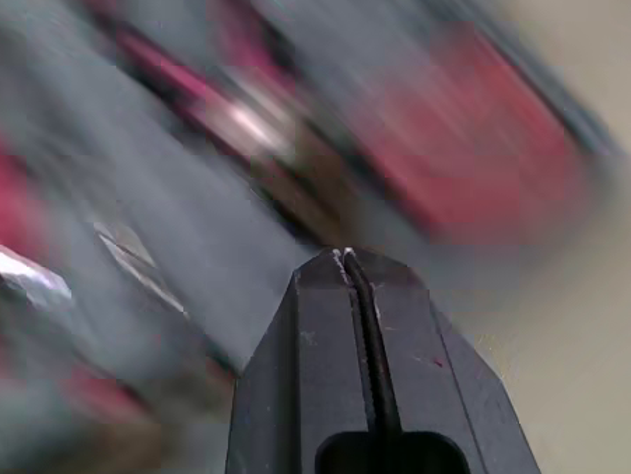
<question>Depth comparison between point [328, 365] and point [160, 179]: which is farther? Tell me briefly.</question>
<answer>The more distant is point [160, 179].</answer>
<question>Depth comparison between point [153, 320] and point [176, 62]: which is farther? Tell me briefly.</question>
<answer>The more distant is point [176, 62].</answer>
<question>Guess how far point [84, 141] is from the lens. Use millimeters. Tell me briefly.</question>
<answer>Estimated at 188 mm.</answer>
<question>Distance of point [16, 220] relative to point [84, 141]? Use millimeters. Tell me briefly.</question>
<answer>~35 mm</answer>
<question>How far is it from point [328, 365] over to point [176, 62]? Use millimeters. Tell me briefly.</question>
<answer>Estimated: 165 mm.</answer>
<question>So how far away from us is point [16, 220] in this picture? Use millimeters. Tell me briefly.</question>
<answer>Its depth is about 176 mm.</answer>
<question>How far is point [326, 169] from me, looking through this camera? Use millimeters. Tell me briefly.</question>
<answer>Somewhere near 179 mm.</answer>
